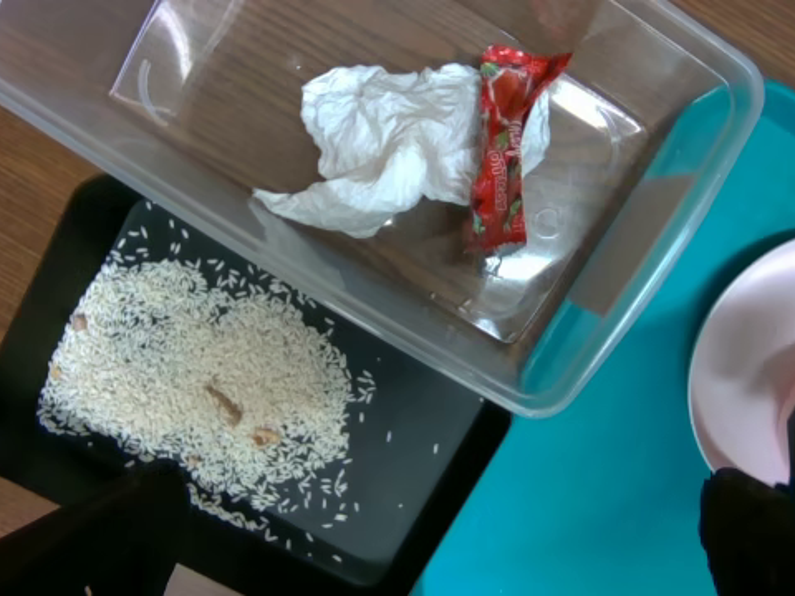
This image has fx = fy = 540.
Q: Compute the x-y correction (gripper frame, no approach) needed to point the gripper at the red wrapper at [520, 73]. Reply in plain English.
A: To center the red wrapper at [520, 73] on the tool axis, the gripper moves 4.1 centimeters to the right and 5.4 centimeters up.
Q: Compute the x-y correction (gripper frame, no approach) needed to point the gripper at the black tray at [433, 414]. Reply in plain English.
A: Aligning the claw with the black tray at [433, 414] in gripper coordinates takes 0.9 centimeters to the left and 14.4 centimeters down.
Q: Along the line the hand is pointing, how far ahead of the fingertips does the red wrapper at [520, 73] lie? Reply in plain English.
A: The forward offset of the red wrapper from the gripper's fingertips along the gripper's axis is 25.4 centimeters.
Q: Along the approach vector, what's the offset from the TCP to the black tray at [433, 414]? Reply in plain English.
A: Measured along the approach axis, the fingertips are short of the black tray at [433, 414] by 20.5 centimeters.
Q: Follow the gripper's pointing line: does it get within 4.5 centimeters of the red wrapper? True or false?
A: False
